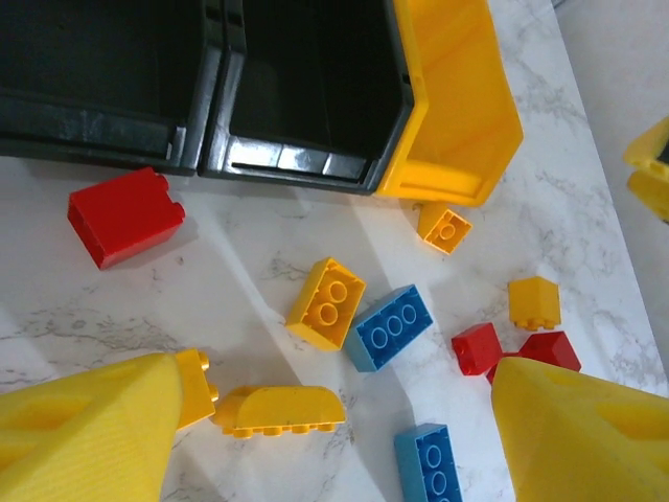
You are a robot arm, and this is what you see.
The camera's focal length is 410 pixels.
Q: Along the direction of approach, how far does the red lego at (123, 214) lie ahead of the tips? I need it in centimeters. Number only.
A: 9.9
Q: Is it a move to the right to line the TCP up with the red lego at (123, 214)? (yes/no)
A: No.
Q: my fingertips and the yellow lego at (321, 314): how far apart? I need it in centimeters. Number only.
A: 15.6
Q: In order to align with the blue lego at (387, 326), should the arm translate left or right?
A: right
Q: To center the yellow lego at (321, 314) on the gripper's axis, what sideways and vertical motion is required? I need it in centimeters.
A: left: 1.0 / down: 8.6
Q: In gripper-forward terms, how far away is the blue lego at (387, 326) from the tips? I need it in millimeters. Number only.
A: 140
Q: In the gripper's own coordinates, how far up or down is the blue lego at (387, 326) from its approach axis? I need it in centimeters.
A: down: 10.3
